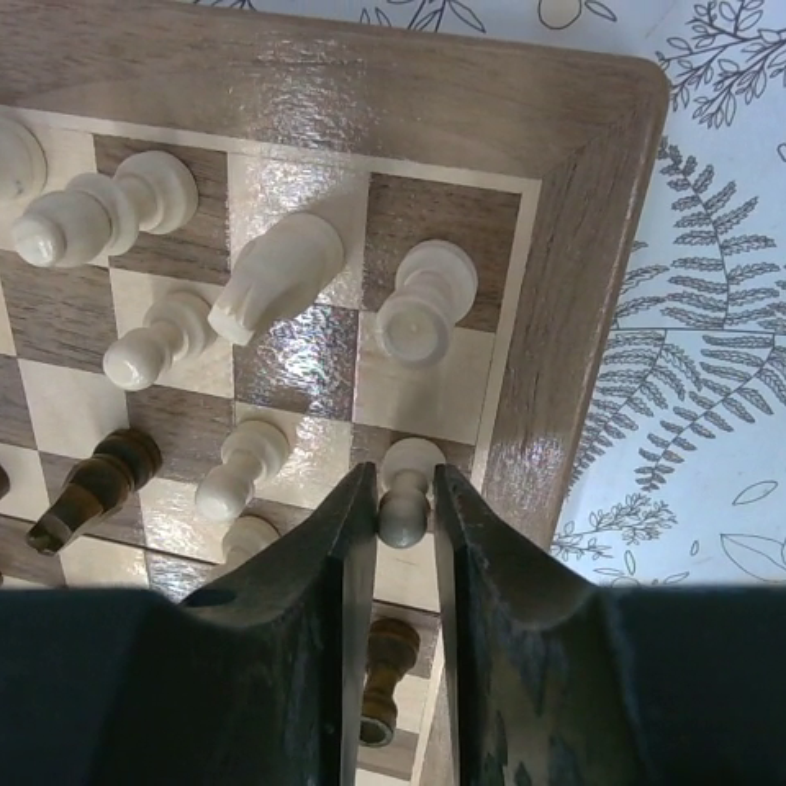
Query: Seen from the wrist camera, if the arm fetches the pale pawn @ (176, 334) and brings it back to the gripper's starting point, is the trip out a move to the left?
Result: yes
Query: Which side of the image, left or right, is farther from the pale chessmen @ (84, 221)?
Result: right
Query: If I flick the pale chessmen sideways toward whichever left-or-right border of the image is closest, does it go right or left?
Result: left
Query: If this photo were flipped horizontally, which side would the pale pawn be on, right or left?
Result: right
